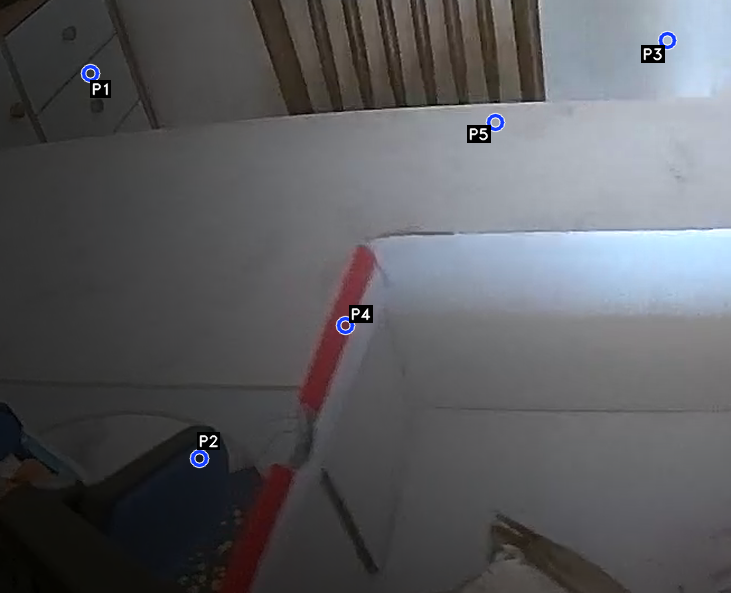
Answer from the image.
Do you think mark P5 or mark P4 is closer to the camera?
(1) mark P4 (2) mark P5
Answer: 1
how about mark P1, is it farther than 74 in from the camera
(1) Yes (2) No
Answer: 2
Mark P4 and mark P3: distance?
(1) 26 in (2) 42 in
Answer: 2
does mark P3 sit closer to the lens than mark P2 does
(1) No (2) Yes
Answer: 1
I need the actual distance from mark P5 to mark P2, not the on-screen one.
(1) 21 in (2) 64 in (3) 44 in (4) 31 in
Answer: 1
